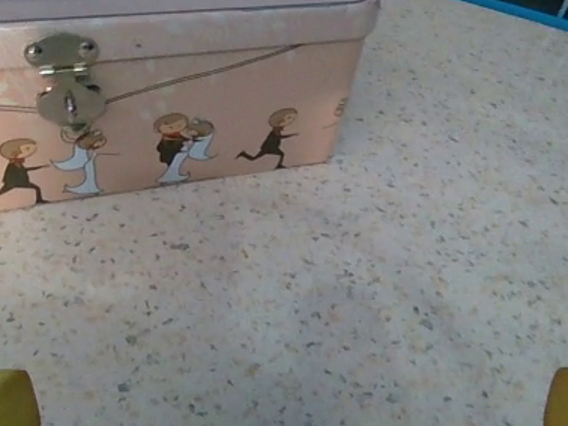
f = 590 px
(1) The brass padlock closer than 210 millimetres to the fingertips?
Solution: yes
(2) How do I reposition the tool tip sideways and up or down so it's aimed at the pink tin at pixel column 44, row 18?
Solution: left: 77 millimetres, up: 36 millimetres
(3) Find the depth of the pink tin.
Solution: about 186 millimetres
